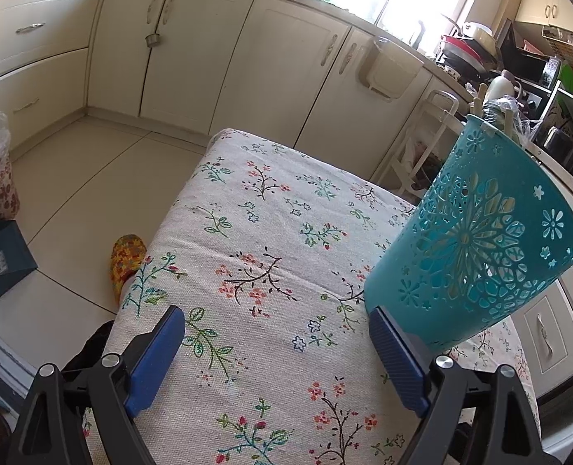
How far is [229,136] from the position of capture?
0.958ft

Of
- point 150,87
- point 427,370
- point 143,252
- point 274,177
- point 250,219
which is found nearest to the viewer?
point 427,370

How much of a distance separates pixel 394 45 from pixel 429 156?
1.594 ft

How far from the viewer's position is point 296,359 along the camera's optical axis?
0.446 ft

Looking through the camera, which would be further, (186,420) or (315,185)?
(315,185)

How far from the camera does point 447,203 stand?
0.128m

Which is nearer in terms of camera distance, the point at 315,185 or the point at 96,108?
the point at 315,185

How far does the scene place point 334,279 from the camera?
197 mm

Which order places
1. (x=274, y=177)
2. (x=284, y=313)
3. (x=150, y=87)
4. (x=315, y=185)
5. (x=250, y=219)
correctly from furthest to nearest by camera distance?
1. (x=150, y=87)
2. (x=315, y=185)
3. (x=274, y=177)
4. (x=250, y=219)
5. (x=284, y=313)

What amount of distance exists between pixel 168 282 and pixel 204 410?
0.075 m

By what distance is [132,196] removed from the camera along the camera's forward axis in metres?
0.717

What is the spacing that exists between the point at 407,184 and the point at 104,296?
3.205 feet

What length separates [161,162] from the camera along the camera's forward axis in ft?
2.928

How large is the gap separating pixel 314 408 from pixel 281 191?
195 millimetres

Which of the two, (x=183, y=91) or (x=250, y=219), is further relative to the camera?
(x=183, y=91)

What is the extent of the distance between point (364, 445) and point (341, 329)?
8.4 cm

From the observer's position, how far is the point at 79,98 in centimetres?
80.4

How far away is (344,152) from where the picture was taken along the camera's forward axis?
1.029 metres

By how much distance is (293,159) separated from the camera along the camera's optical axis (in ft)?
1.016

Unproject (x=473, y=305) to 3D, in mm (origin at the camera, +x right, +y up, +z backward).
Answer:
(112, -43, -117)

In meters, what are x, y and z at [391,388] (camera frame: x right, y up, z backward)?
(0.075, -0.108, -0.142)

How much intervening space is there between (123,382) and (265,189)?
206mm

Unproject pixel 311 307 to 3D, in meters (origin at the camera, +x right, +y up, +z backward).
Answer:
(0.017, -0.051, -0.168)
